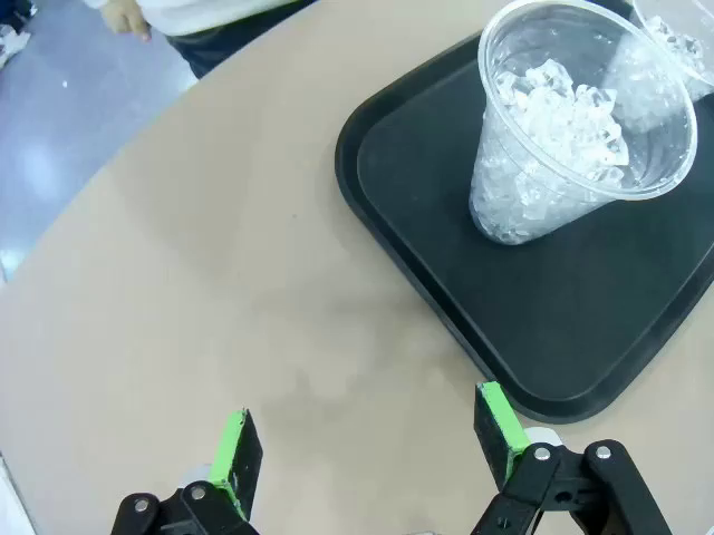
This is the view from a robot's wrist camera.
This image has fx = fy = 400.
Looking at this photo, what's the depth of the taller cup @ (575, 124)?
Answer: 150 millimeters
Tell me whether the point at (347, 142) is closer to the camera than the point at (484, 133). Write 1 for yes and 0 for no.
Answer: 0
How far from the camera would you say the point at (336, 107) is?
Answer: 281 millimeters
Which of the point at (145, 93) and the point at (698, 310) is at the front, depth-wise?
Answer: the point at (698, 310)
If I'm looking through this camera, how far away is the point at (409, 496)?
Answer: 248 millimeters
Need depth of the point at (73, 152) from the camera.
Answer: 1310 millimeters
